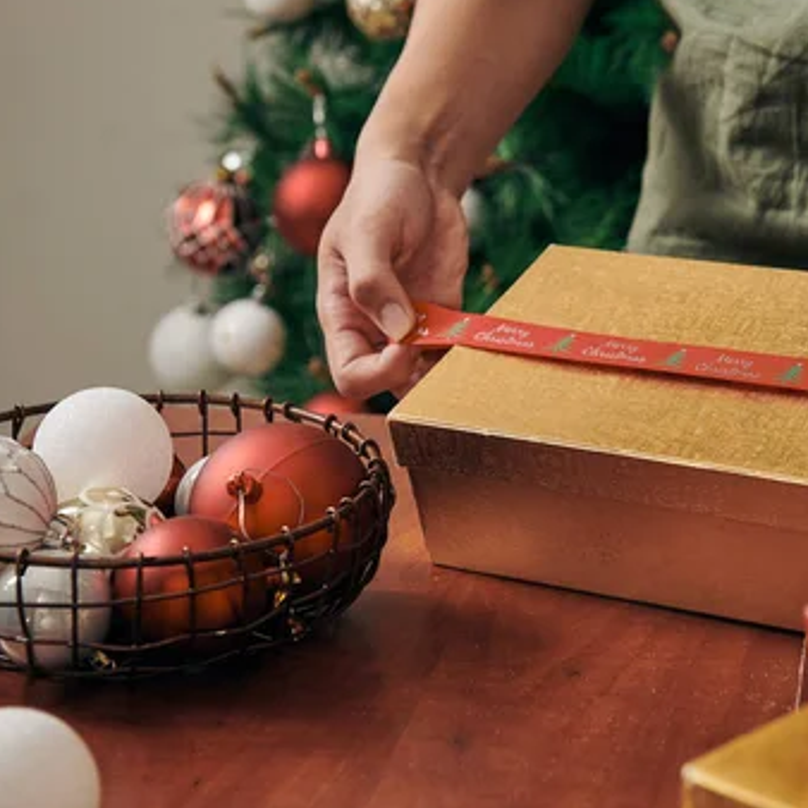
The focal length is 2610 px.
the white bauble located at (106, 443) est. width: 0.07 meters
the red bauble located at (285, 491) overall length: 0.08 meters
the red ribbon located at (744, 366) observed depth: 1.34 meters
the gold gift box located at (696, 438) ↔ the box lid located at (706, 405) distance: 0.03 meters
